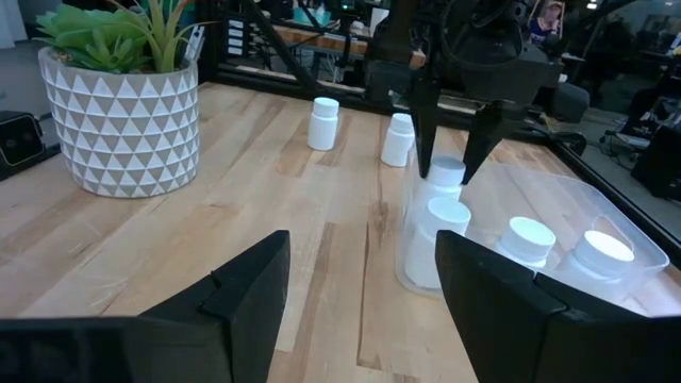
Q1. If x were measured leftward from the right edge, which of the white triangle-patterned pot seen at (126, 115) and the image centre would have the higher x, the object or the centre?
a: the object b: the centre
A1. a: the object

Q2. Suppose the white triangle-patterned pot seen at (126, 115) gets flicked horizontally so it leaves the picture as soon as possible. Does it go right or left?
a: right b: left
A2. b: left

